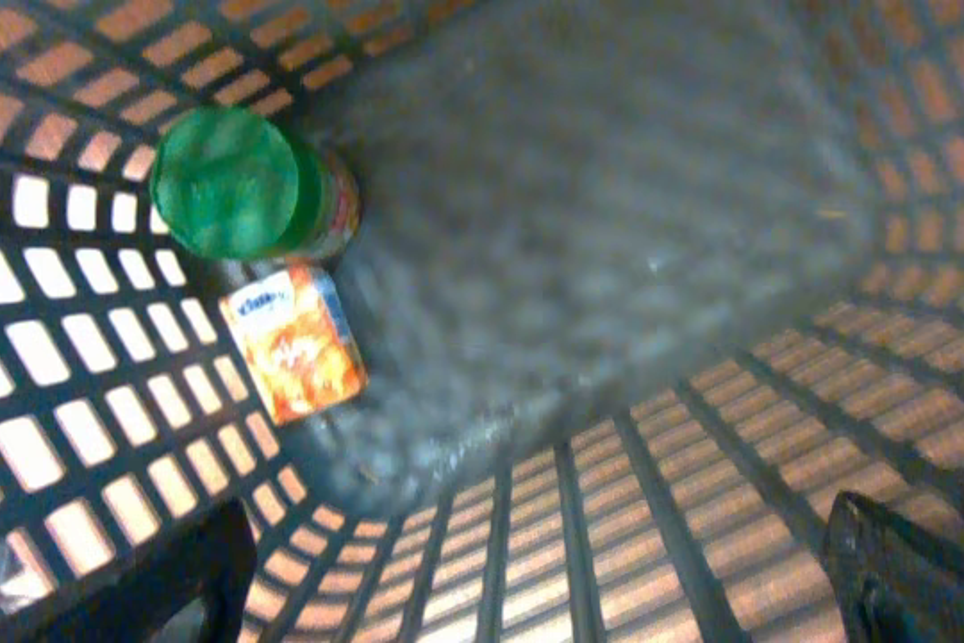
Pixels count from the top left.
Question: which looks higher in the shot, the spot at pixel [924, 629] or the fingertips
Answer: the fingertips

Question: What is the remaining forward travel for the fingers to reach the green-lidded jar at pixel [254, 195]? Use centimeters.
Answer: approximately 17.2 centimeters

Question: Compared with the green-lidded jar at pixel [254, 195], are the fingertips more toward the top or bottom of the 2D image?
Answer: bottom

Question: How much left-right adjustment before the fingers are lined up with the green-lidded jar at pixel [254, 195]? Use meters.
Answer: left 0.122 meters

